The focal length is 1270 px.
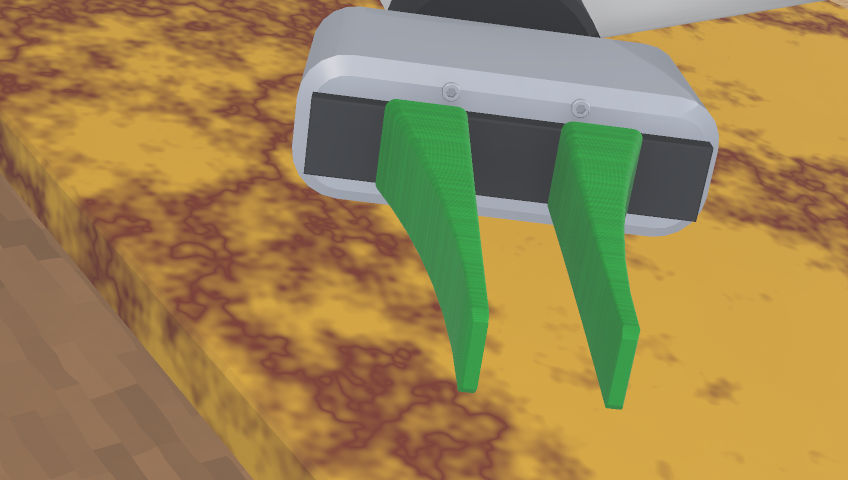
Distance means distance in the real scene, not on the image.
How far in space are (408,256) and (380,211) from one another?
35 millimetres

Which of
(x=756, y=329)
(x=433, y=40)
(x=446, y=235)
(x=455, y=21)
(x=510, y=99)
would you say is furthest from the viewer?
(x=756, y=329)

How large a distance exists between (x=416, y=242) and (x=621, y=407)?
0.08 meters

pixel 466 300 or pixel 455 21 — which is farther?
pixel 455 21

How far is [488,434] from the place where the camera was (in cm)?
43.7

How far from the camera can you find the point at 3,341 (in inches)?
67.43

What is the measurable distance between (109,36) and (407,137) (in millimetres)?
376

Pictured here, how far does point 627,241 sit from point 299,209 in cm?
15.1

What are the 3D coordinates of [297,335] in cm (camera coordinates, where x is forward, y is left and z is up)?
(46.1, 4.6, -3.5)

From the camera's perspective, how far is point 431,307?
19.52 inches

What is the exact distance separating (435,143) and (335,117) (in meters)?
0.04

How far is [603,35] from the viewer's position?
1.592 ft

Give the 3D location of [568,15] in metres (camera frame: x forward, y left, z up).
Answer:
(0.386, -0.044, 0.068)

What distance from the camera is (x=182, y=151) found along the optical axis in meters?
0.56

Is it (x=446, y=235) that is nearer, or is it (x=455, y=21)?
(x=446, y=235)

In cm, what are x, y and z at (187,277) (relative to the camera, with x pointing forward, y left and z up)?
(47.7, 8.9, -1.4)

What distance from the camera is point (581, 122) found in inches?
12.85

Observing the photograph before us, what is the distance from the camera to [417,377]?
45.6 centimetres

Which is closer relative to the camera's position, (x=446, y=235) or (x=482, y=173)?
(x=446, y=235)

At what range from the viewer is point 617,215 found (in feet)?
0.91

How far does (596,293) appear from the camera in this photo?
25.7 centimetres

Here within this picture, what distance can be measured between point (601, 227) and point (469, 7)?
134 mm

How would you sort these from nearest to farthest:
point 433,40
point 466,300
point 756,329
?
point 466,300 → point 433,40 → point 756,329
